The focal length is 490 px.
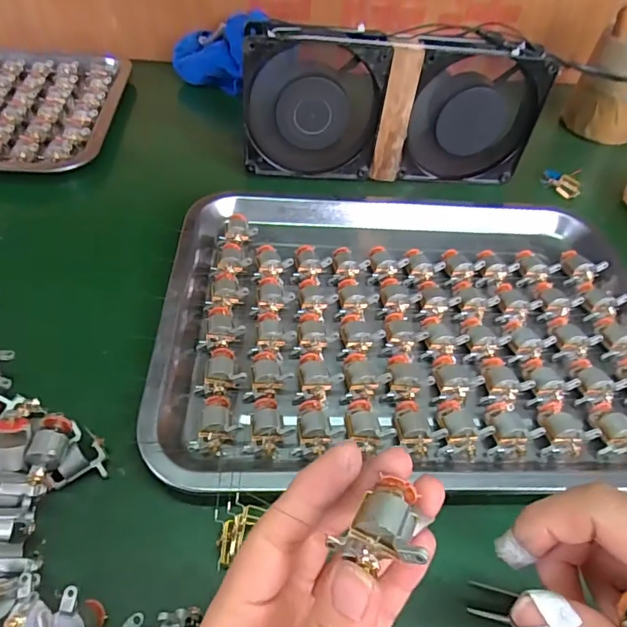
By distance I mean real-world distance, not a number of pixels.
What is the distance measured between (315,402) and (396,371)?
2.27 inches

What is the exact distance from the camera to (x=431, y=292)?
36.4 centimetres

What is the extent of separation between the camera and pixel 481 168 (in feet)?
1.60

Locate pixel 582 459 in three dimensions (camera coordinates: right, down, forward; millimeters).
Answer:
(162, 88, 294)

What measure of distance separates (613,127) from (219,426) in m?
0.57

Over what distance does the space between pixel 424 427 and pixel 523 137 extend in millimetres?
326

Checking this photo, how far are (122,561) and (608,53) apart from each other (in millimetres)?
641

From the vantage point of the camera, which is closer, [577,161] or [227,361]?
[227,361]

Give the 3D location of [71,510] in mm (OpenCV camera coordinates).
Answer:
(-122, 99, 246)

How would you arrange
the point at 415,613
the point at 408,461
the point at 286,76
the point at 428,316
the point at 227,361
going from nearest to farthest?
the point at 408,461
the point at 415,613
the point at 227,361
the point at 428,316
the point at 286,76

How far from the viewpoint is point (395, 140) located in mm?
448

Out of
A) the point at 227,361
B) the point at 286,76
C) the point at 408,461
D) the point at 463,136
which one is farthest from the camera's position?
the point at 463,136

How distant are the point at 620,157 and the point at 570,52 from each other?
0.16m

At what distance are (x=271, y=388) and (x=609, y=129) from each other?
524mm

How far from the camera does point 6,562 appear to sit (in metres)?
0.21

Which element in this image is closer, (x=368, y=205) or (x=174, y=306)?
(x=174, y=306)

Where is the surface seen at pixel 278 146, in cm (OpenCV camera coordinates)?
(-3.2, -15.3, 44.7)

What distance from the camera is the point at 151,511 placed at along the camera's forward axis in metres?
0.26

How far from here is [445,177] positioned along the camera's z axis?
0.49m

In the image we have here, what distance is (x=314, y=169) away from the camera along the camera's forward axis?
468mm

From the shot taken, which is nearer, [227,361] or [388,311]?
[227,361]

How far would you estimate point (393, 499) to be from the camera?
0.16 metres

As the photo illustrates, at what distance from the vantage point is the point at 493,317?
1.203 ft
